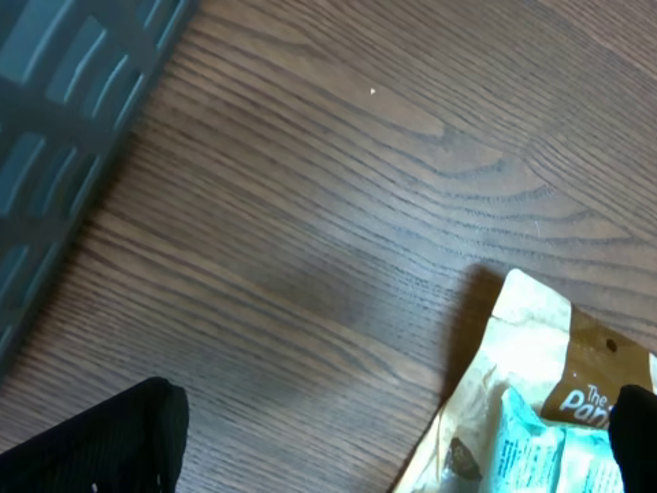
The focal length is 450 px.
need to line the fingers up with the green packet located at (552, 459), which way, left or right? Confirmed: right.
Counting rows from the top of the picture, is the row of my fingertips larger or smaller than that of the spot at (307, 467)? The row number is smaller for the fingertips.
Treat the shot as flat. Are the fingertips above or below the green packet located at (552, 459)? In the shot, the fingertips are above the green packet located at (552, 459).
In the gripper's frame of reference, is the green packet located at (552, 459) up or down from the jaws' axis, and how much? Shift 99 mm down.
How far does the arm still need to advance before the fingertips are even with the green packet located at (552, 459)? The green packet located at (552, 459): 65 mm.
